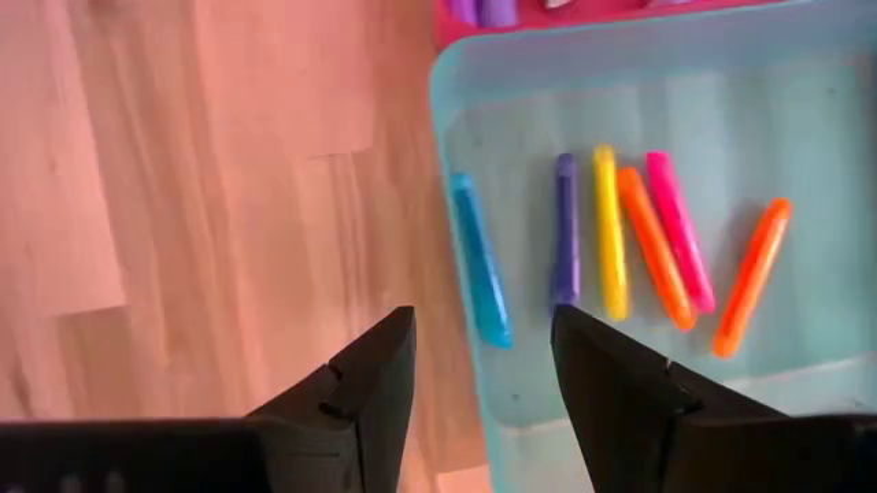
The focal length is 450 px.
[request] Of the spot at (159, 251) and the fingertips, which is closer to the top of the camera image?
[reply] the spot at (159, 251)
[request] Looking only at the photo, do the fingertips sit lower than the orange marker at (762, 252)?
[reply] yes
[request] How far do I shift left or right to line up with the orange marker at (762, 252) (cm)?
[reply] 15.1 centimetres right
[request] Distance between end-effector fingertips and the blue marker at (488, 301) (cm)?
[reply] 10.9 centimetres
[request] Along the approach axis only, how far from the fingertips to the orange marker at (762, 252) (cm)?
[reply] 11.6 centimetres
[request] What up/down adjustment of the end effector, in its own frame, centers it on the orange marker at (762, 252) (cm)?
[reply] 2.8 centimetres down
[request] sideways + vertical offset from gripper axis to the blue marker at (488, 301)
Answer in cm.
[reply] 0.9 centimetres right and 4.7 centimetres down
